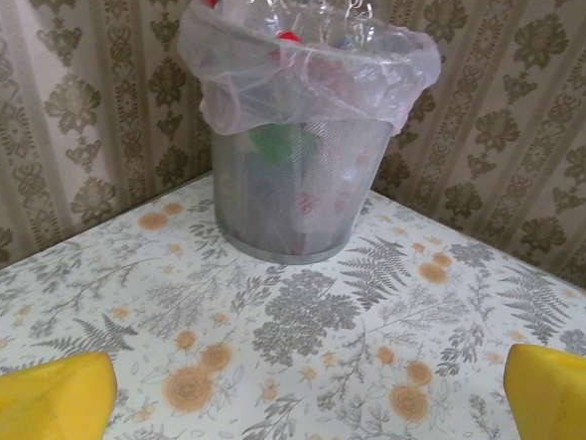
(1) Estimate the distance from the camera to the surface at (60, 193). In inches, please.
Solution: 19.5 inches
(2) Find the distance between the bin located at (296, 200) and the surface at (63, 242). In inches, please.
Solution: 12.1 inches
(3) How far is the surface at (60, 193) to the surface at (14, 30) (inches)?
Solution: 7.5 inches
